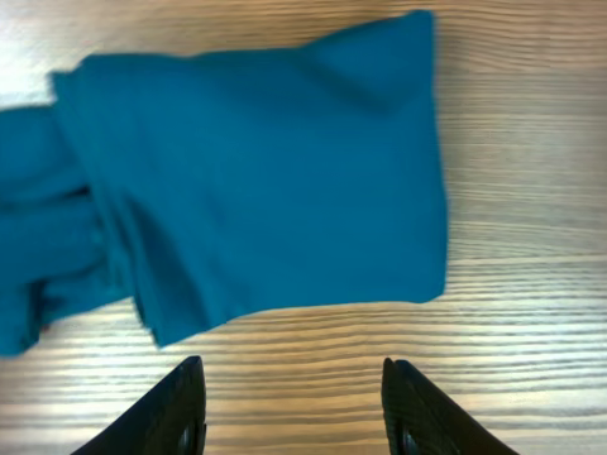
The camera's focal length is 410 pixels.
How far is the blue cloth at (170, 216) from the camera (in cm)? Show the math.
Real size ≈ 17.3 cm
Endpoints: (149, 55), (187, 335)
Size in pixels = √((187 - 149)² + (335 - 55)²) = 283 px
Distance = focal length × real size / size in pixels = 410 × 17.3 / 283 = 25.1 cm
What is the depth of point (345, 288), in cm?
26.8
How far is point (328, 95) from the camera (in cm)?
22.1
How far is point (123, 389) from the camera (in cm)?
30.3
